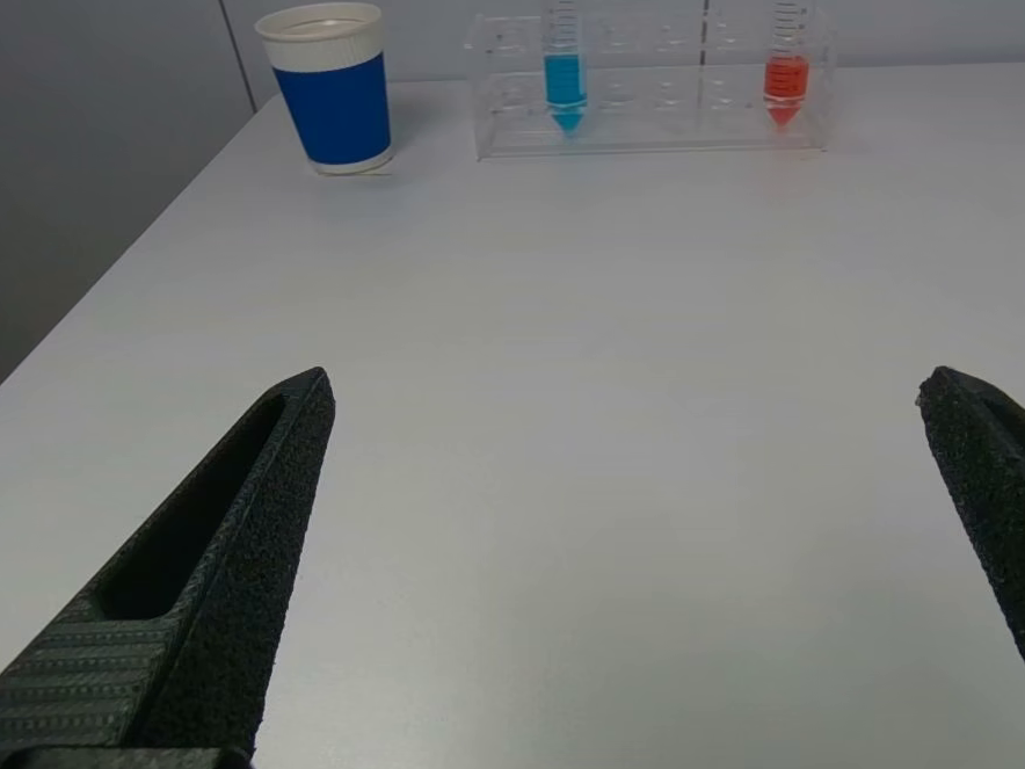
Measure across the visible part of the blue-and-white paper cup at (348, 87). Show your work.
Actual size ≈ 6.5 cm
Opposite edges: (283, 93), (386, 84)
Size in pixels = √((386 - 283)² + (93 - 84)²) = 103 px
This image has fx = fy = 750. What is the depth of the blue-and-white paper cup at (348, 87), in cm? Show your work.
Depth = focal length · actual size / size in pixels = 750 · 6.5 / 103 = 47.3 cm
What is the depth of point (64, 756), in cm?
6.0
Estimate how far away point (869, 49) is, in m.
0.643
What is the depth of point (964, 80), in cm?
61.1
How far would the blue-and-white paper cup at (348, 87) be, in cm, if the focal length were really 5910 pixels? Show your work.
Depth = focal length · actual size / size in pixels = 5910 · 6.5 / 103 = 373.0 cm
